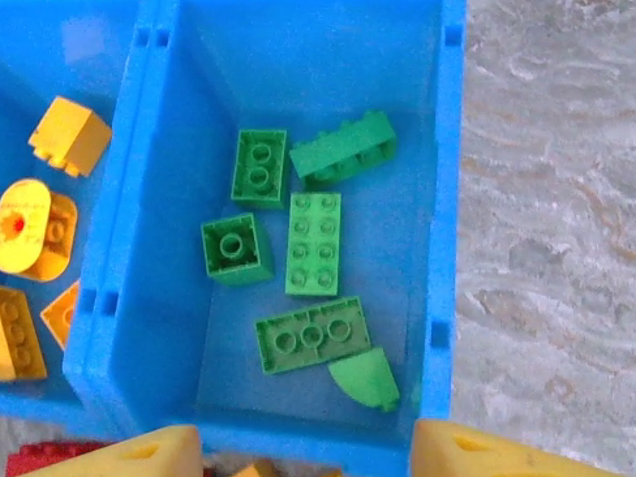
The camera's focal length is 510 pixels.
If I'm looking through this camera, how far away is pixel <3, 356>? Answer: ~30 centimeters
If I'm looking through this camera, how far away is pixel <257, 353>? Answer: ~31 centimeters
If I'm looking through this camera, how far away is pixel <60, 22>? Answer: ~29 centimeters
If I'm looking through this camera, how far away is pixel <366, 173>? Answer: ~34 centimeters
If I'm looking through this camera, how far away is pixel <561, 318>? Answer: ~30 centimeters
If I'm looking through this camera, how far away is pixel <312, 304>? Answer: ~32 centimeters
